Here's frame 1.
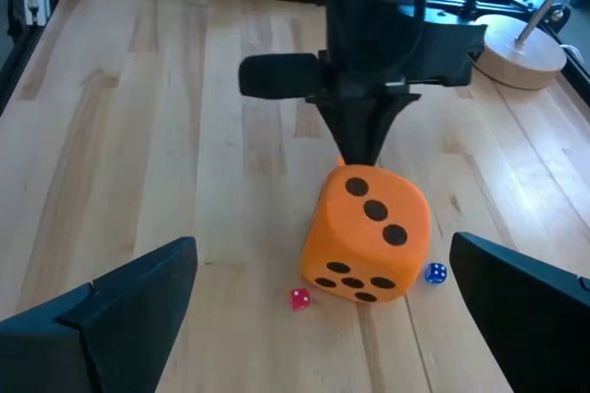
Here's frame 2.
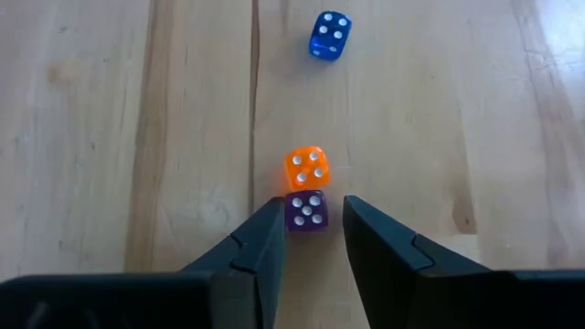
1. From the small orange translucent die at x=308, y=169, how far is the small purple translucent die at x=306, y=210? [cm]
1.4
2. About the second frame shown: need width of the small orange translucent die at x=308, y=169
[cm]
1.6
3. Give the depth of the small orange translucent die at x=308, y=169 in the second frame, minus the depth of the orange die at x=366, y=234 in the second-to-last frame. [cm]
-13.5
